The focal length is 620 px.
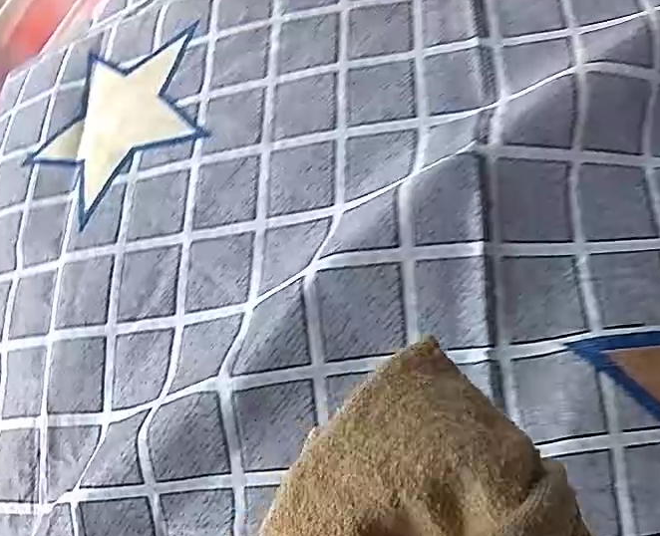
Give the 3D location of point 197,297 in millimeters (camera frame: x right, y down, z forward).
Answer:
(-57, 11, 261)

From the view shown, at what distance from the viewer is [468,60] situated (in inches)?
10.39

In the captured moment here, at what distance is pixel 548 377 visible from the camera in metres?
0.208

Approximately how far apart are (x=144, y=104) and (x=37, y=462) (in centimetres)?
18.7

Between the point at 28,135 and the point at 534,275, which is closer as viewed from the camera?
the point at 534,275

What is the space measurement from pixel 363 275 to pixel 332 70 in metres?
0.116

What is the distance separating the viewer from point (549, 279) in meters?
0.224

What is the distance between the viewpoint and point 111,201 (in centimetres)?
29.9

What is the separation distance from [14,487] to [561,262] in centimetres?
26.2

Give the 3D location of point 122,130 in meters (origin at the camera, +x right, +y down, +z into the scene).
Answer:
(-0.115, -0.078, 0.317)

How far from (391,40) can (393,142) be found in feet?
0.201

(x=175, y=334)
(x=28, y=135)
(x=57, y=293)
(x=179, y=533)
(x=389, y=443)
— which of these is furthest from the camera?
(x=28, y=135)

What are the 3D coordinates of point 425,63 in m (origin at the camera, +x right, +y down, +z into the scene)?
(0.039, -0.096, 0.272)

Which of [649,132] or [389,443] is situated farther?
[649,132]

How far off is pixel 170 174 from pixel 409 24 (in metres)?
0.133

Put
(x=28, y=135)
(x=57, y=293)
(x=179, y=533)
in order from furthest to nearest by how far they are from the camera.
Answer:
(x=28, y=135), (x=57, y=293), (x=179, y=533)

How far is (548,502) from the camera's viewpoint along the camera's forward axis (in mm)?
88

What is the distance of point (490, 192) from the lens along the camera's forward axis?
23.3 cm

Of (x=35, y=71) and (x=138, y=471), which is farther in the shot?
(x=35, y=71)

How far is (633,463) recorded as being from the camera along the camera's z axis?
0.613 ft

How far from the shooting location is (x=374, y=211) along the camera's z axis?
0.762 feet

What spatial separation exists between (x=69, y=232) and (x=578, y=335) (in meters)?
0.248

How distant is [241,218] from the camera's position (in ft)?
0.891
